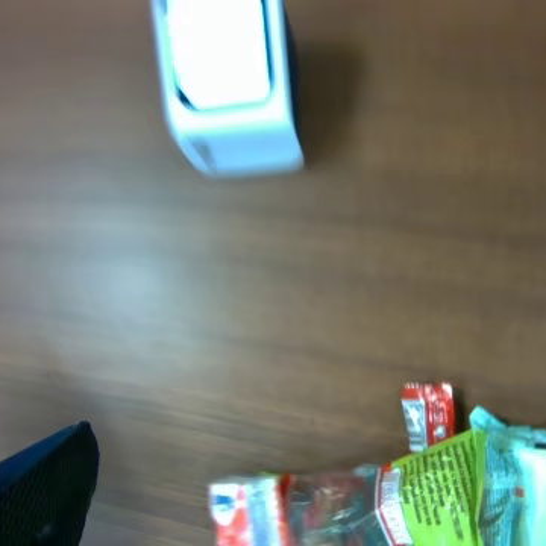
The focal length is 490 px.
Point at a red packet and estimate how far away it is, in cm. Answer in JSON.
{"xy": [426, 396], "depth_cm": 33.1}
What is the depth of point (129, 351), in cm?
38.7
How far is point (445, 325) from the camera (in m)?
0.350
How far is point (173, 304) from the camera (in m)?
0.389
